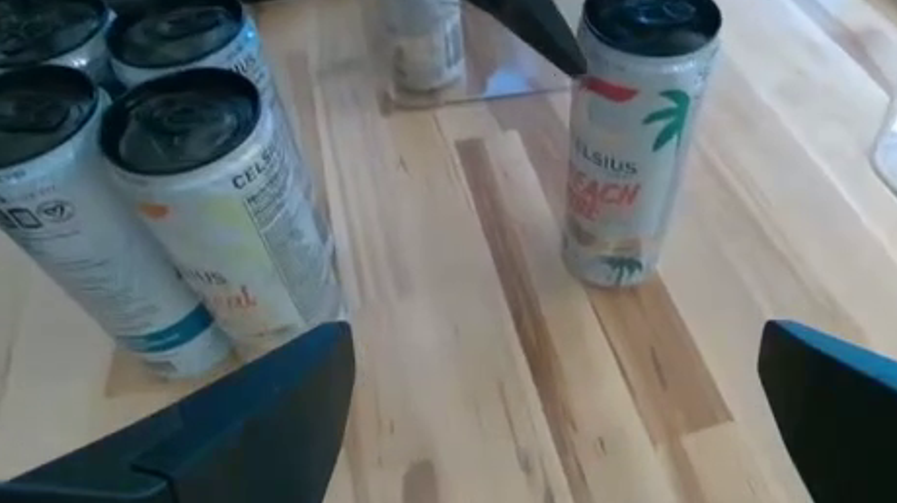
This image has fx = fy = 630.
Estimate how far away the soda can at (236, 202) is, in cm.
22.3
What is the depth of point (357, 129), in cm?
44.5
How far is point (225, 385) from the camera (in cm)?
7.8
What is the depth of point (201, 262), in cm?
23.6
